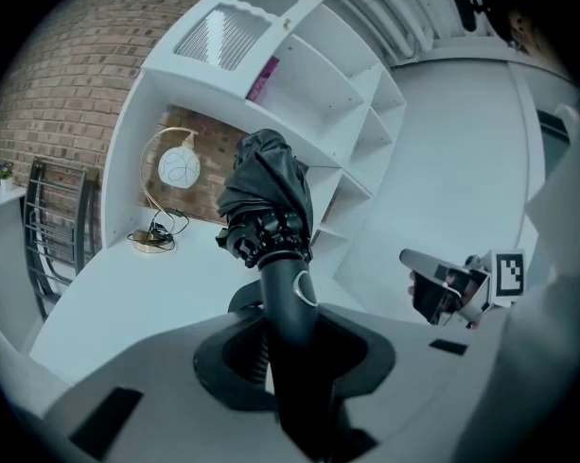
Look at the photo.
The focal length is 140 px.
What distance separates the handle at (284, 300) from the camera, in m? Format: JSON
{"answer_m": 0.087}
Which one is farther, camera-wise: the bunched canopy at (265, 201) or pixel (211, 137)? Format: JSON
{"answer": "pixel (211, 137)"}
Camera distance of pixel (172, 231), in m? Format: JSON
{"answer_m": 0.460}
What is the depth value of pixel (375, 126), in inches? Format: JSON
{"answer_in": 21.4}
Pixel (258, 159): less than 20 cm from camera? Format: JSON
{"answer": true}
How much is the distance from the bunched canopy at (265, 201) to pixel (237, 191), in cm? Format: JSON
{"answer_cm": 2.5}
